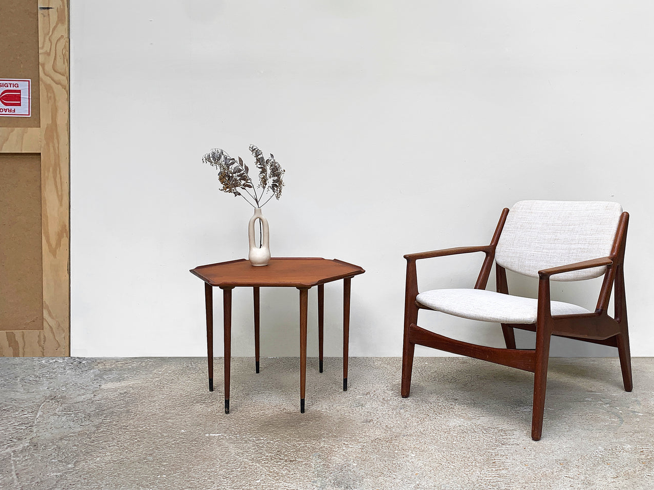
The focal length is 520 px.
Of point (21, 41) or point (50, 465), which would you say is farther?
point (21, 41)

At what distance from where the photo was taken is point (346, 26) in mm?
2785

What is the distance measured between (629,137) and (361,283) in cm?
166

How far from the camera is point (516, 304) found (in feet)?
6.71

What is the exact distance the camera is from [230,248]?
287cm

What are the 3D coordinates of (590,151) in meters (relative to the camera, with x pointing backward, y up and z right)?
(-2.83, 0.51, 1.44)

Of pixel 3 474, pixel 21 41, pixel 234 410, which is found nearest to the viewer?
pixel 3 474

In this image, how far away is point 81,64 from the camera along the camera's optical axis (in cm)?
277

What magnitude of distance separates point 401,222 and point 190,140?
4.07ft

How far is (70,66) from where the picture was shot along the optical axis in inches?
109

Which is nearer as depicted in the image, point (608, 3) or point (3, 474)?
point (3, 474)

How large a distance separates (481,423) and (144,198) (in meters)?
2.03

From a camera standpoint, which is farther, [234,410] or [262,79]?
[262,79]

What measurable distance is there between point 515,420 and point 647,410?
23.9 inches

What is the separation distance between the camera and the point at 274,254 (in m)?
2.88

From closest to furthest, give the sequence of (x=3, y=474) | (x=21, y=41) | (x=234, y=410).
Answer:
(x=3, y=474) < (x=234, y=410) < (x=21, y=41)

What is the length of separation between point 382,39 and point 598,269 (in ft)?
5.24

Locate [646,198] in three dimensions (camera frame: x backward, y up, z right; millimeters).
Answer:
(-2836, 257, 1755)

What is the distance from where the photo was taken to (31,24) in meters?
2.74

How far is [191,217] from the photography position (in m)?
2.85

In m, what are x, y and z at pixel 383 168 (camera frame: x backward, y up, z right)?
(-2.85, 0.42, 0.31)

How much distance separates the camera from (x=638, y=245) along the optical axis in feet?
9.36

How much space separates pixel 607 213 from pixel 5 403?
9.03 feet
